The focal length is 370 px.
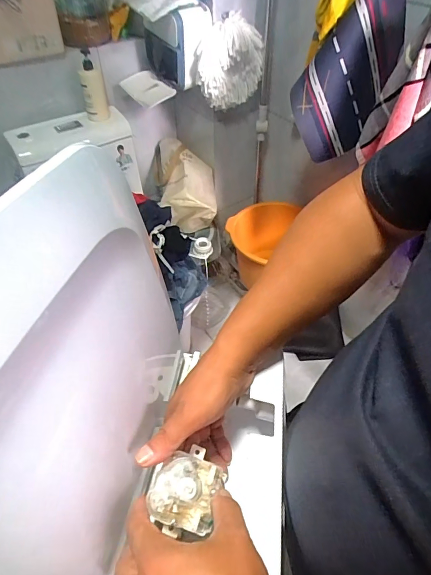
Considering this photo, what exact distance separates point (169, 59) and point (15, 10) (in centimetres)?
39.0

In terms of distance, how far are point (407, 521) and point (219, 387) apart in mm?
175

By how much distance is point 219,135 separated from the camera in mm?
1194

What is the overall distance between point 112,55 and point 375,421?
1.10 meters

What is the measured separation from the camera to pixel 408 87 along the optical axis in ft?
2.24

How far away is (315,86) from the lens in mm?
819

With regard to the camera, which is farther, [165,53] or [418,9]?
[165,53]

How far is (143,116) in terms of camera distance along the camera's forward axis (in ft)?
4.01

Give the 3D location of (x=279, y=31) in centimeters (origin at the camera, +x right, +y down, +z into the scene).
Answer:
(16.0, -64.2, 94.0)

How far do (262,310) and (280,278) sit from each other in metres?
0.04

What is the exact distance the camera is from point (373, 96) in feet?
2.74

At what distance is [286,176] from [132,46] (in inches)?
25.44

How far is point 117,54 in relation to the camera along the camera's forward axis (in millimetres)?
1005

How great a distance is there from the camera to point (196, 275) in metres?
1.16

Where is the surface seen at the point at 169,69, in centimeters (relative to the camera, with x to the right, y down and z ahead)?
(-13.3, -62.8, 108.1)

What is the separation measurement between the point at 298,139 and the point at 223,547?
124.5 centimetres

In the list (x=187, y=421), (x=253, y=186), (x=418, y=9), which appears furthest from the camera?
(x=253, y=186)

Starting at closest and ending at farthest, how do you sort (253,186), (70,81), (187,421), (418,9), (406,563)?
1. (406,563)
2. (187,421)
3. (418,9)
4. (70,81)
5. (253,186)

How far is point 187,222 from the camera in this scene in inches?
55.62

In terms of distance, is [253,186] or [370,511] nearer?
[370,511]

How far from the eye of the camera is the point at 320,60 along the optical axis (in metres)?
0.80

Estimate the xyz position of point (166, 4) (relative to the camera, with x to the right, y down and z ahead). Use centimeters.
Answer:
(-10.6, -60.8, 80.5)

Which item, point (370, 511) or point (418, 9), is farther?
point (418, 9)
